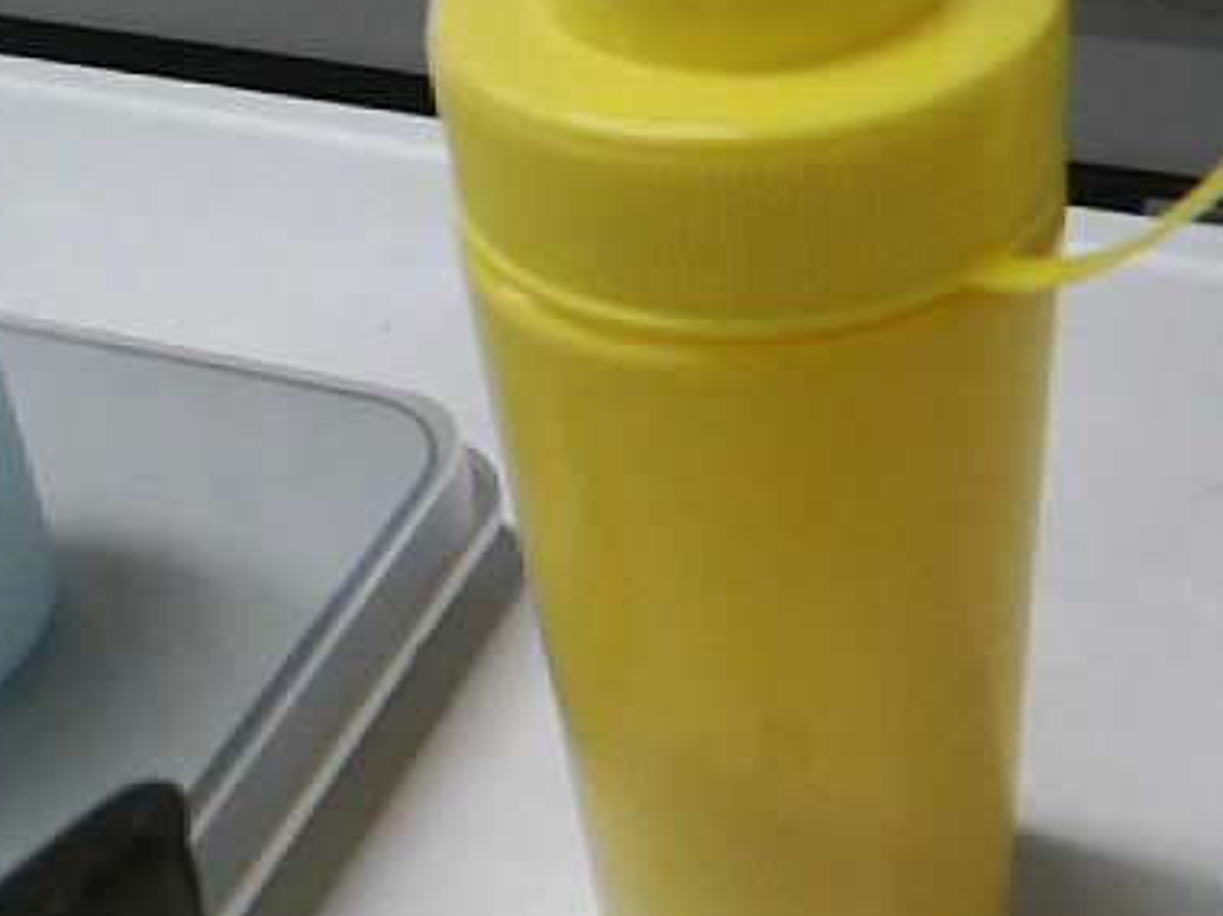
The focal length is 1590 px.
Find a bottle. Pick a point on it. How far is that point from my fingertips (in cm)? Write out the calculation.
Where the fingertips would meet: pixel (757, 899), depth ≈ 11.7 cm
Bottle: pixel (750, 66), depth ≈ 13.6 cm
Forward = object depth − fingertip depth = 13.6 − 11.7 = 1.9 cm
Right of the fingertips ≈ 0.0 cm
Down from the fingertips ≈ -6.6 cm
Total distance = √(forward² + right² + down²) = √(1.9² + 0.0² + (-6.6)²) = 6.9 cm
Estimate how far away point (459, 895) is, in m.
0.269
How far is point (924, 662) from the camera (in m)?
0.177
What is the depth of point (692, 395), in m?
0.146
